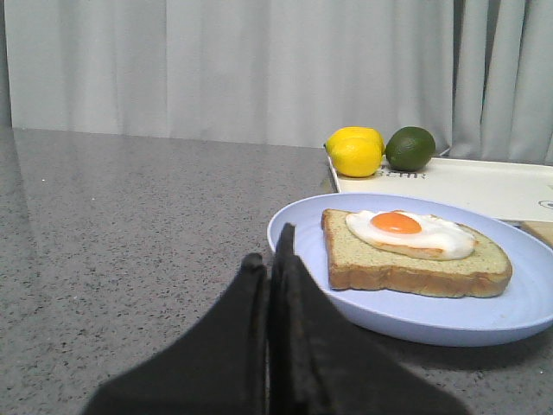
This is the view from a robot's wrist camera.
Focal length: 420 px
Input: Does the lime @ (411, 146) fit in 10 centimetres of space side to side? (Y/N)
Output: Y
